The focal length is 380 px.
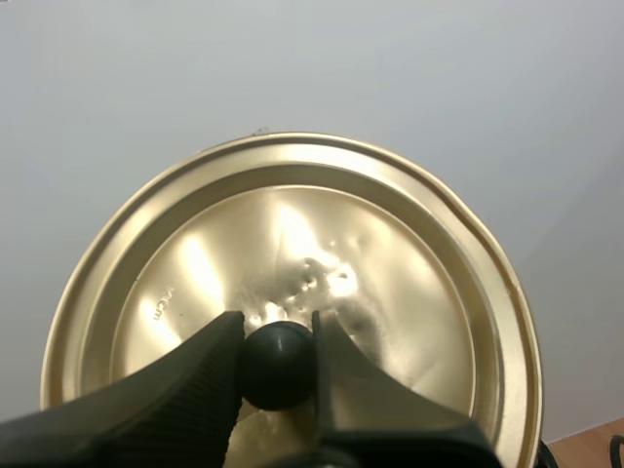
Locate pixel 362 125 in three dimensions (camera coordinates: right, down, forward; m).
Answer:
(0.048, -0.120, 0.423)

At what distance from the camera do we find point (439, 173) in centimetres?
45.6

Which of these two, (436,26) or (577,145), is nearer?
(436,26)

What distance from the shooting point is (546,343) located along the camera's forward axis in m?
0.560

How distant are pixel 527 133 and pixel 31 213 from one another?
1.875 ft

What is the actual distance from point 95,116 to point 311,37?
233 mm

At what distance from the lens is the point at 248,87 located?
0.393 meters

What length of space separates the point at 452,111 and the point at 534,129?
0.112 m

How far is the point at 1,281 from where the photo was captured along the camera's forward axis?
0.413 meters

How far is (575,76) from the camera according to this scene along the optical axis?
0.449 metres

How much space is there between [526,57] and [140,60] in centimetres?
42.1

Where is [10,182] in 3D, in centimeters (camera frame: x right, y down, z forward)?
(-31.6, -5.1, 38.4)

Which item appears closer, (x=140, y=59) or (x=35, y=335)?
(x=140, y=59)

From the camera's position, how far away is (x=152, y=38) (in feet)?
1.198

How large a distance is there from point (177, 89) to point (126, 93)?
0.050 m

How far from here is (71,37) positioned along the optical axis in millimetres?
352

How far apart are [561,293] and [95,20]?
2.148ft

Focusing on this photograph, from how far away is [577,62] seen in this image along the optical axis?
0.445 meters

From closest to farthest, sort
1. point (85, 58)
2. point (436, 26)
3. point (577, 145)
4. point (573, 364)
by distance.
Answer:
point (85, 58), point (436, 26), point (577, 145), point (573, 364)

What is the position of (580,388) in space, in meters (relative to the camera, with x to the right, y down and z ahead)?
(0.415, 0.247, 0.595)

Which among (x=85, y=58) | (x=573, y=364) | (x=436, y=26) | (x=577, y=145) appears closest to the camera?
(x=85, y=58)

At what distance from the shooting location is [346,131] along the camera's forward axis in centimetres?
42.1

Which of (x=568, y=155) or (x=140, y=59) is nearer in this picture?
(x=140, y=59)
